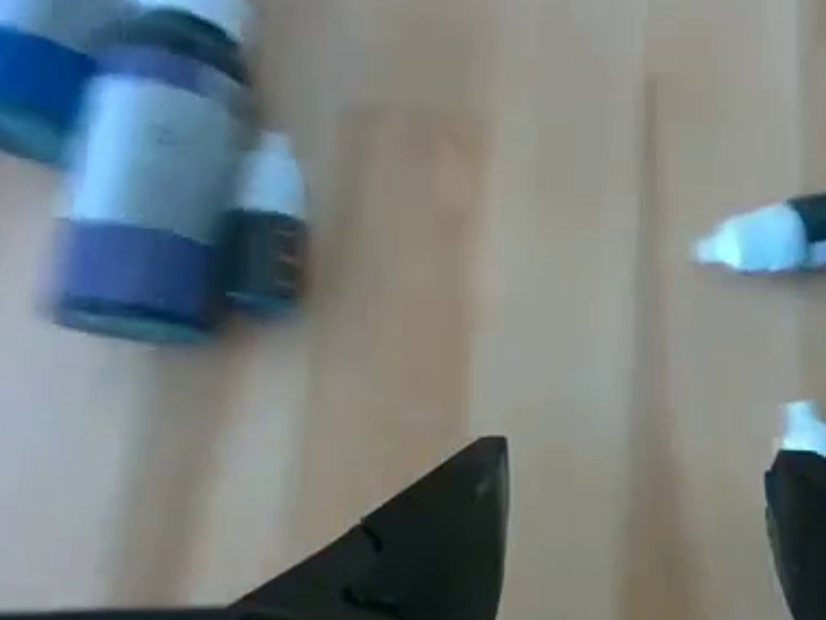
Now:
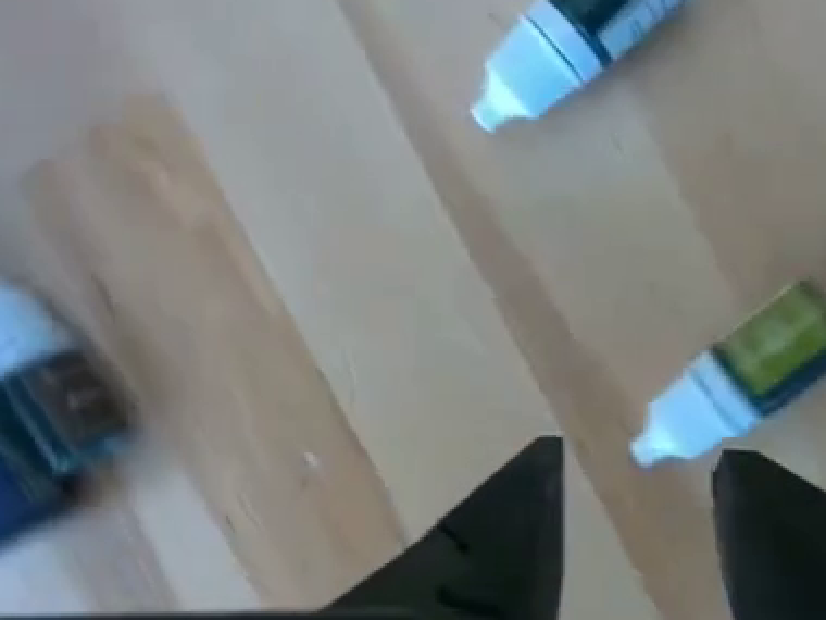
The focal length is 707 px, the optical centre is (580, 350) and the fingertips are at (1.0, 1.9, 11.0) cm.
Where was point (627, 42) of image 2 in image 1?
out of view
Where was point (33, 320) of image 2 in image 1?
[294, 189]
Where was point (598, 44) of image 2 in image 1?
[810, 249]
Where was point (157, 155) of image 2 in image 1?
[458, 149]
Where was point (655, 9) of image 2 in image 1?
out of view
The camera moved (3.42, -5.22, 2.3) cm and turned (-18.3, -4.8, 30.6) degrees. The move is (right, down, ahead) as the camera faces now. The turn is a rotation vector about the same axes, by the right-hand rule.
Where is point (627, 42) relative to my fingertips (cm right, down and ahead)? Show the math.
Same point in image 1: out of view, so can't triangulate
Depth: about 13.9 cm
Right of the camera = (x - centre x) * depth / focal length = (627 - 580) * 13.9 / 707 = 0.9 cm
Down from the camera = (y - centre y) * depth / focal length = (42 - 350) * 13.9 / 707 = -6.1 cm
From the fingertips = (right, down, depth) - fingertips = (0.9, -6.1, 13.9) - (1.0, 1.9, 11.0) = (-0.1, -8.0, 2.9) cm
Between the fingers? no
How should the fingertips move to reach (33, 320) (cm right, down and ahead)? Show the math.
Same point in image 1: (294, 189)
Lens distortion: small
Corrected for the turn = (294, 189) rotated by (18.3, 4.8, -30.6) degrees = (231, 120)
Parallax in y = 120 - 320 = -200 px
Pixels from centre = 120 - 350 = -230 px
Depth = (focal length * move down - pixels from centre * move ahead) / parallax = (707 * (-5.22) - (-230) * 2.3) / (-200) = (-3690.54 - (-529)) / (-200) = -3161.54 / (-200) = 15.8 cm
Right of the camera: about -12.4 cm
Down from the camera: about -0.7 cm
From the fingertips = (right, down, depth) - fingertips = (-12.4, -0.7, 15.8) - (1.0, 1.9, 11.0) = (-13.4, -2.6, 4.8) cm
Between the fingers? no
